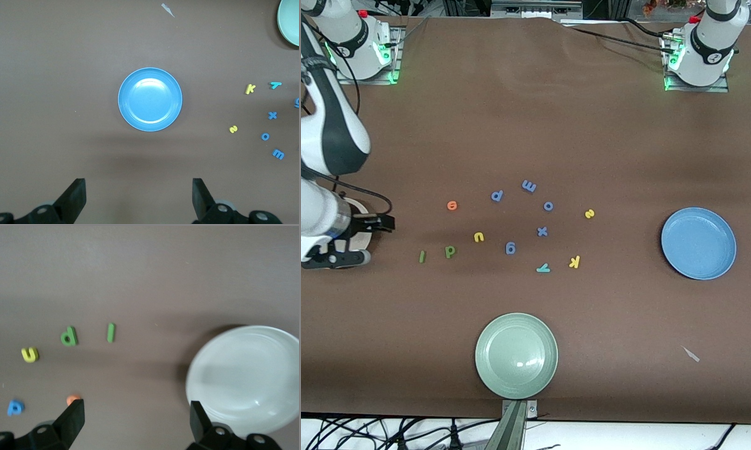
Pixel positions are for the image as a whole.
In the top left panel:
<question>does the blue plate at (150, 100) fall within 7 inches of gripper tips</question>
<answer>no</answer>
